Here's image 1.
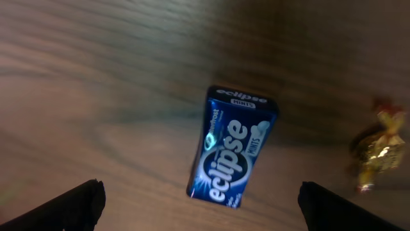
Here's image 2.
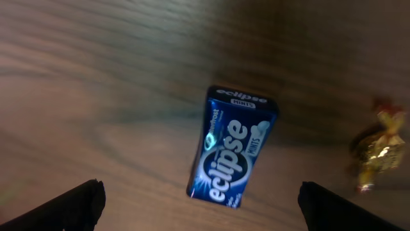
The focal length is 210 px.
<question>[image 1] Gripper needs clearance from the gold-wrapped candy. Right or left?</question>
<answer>left</answer>
